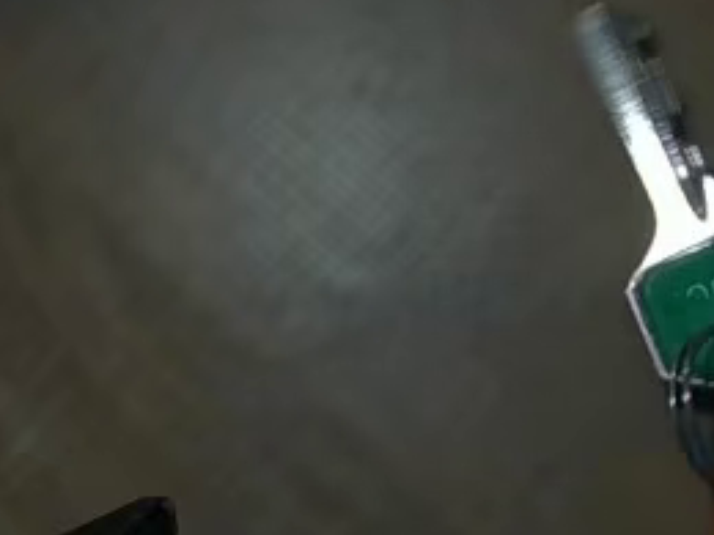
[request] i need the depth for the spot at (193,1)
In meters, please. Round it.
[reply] 0.15 m
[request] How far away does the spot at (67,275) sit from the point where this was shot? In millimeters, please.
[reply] 144 mm
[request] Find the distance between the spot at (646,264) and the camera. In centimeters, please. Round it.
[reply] 12 cm
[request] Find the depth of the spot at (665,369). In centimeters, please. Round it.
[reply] 12 cm
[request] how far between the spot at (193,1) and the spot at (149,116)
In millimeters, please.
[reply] 16 mm
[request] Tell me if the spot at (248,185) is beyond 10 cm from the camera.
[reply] yes
